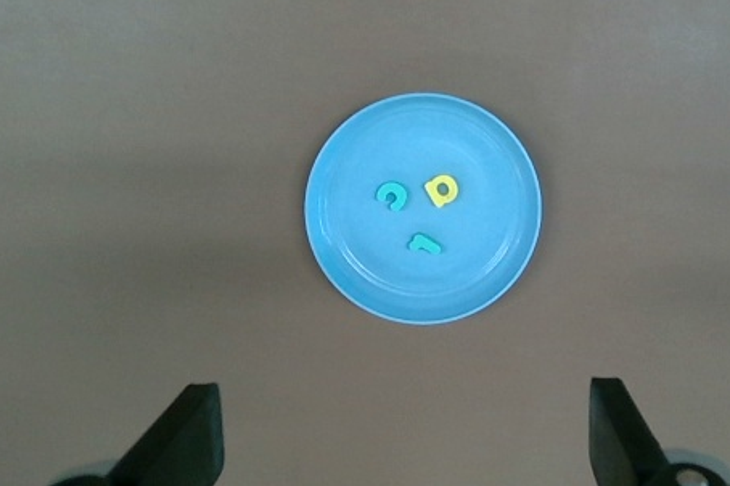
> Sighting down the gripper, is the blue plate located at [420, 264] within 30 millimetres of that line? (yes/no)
no
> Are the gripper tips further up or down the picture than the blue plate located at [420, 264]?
down
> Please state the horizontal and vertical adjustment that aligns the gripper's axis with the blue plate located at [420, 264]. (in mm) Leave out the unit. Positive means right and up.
-15, -63
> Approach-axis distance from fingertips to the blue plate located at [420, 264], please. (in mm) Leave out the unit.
379
